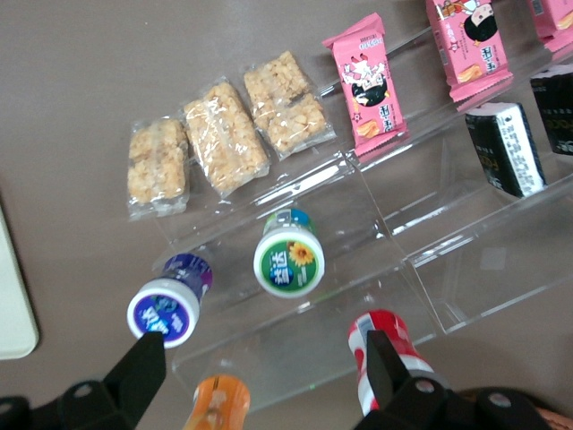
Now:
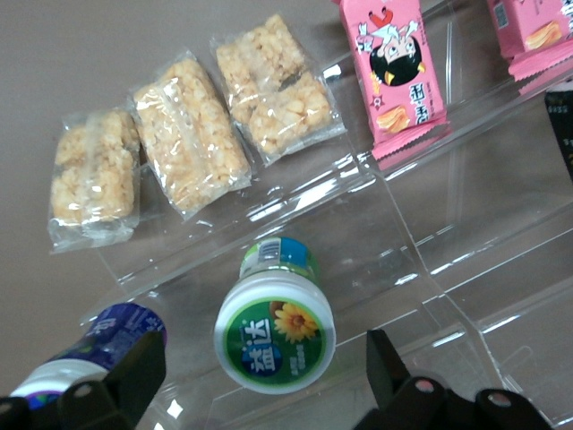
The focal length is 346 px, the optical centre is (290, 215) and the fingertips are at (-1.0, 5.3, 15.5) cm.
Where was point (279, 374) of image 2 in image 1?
[291, 285]
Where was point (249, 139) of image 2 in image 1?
[268, 141]
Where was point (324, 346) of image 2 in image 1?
[317, 268]
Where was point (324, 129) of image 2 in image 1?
[321, 134]
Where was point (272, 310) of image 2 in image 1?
[288, 246]
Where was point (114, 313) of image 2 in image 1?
[180, 259]
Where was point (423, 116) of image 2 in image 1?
[388, 127]
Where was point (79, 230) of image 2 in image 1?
[148, 205]
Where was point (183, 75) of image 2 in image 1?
[221, 95]
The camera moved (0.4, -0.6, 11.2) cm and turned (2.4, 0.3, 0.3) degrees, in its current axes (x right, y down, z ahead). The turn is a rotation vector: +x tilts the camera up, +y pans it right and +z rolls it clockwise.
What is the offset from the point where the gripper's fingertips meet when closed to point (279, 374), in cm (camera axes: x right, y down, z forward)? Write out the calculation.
Same point in image 1: (291, 285)
Lens distortion: small
Without the rotation = (291, 285) rotated by (-2.4, -0.3, -0.3) degrees = (290, 300)
Shift in y = 300 - 374 = -74 px
Pixels from centre = 300 - 215 = 85 px
Depth = (focal length * move down - pixels from centre * move ahead) / shift = (346 * (-0.6) - 85 * 11.2) / (-74) = (-207.6 - 952) / (-74) = -1159.6 / (-74) = 15.7 cm
Right of the camera = (x - centre x) * depth / focal length = (279 - 290) * 15.7 / 346 = -0.5 cm
Down from the camera = (y - centre y) * depth / focal length = (374 - 215) * 15.7 / 346 = 7.2 cm
From the fingertips = (right, down, depth) - fingertips = (-0.5, 7.2, 15.7) - (-1.0, 5.3, 15.5) = (0.5, 1.9, 0.2) cm
Between the fingers? no
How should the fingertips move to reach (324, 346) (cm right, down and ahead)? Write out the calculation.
Same point in image 1: (317, 268)
Lens distortion: small
Without the rotation = (317, 268) rotated by (-2.4, -0.3, -0.3) degrees = (316, 283)
Shift in y = 283 - 346 = -63 px
Pixels from centre = 283 - 215 = 68 px
Depth = (focal length * move down - pixels from centre * move ahead) / shift = (346 * (-0.6) - 68 * 11.2) / (-63) = (-207.6 - 761.6) / (-63) = -969.2 / (-63) = 15.4 cm
Right of the camera = (x - centre x) * depth / focal length = (324 - 290) * 15.4 / 346 = 1.5 cm
Down from the camera = (y - centre y) * depth / focal length = (346 - 215) * 15.4 / 346 = 5.8 cm
From the fingertips = (right, down, depth) - fingertips = (1.5, 5.8, 15.4) - (-1.0, 5.3, 15.5) = (2.5, 0.5, -0.1) cm
Between the fingers? maybe
